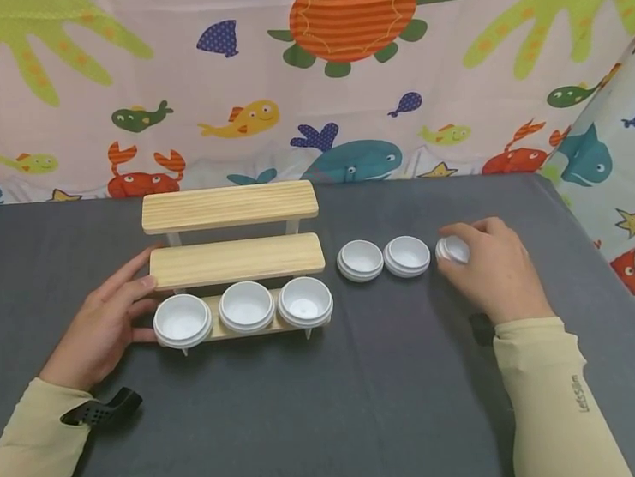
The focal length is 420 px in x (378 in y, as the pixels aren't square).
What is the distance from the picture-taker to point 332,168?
0.683 m

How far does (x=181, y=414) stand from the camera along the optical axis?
0.468 m

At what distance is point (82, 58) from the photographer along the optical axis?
447mm

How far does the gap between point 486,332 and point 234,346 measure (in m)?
0.298

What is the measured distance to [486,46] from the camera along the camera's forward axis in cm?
53.3

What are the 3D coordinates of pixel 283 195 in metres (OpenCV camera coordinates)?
(-0.040, -0.057, 0.487)

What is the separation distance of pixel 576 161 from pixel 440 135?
1.004ft

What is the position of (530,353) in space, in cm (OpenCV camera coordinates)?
(19.9, 11.9, 42.2)

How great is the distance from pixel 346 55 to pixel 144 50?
243mm

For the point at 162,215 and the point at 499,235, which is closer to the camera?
the point at 162,215

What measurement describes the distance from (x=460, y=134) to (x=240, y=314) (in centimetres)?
45.2

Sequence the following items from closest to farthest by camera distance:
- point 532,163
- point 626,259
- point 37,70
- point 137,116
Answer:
1. point 37,70
2. point 137,116
3. point 626,259
4. point 532,163

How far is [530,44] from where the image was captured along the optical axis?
1.762 ft

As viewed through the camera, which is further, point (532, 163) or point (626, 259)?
point (532, 163)

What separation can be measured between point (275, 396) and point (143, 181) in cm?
40.4

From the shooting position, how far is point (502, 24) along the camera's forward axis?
510mm

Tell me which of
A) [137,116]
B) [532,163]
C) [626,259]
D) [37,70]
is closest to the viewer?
[37,70]

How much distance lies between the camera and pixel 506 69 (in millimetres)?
568

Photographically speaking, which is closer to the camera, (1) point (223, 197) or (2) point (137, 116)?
(1) point (223, 197)

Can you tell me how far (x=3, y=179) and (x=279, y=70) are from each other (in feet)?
1.497

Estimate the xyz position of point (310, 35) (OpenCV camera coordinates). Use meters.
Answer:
(-0.008, -0.264, 0.475)

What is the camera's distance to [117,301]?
425 millimetres

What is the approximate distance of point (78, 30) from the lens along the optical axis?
0.418m
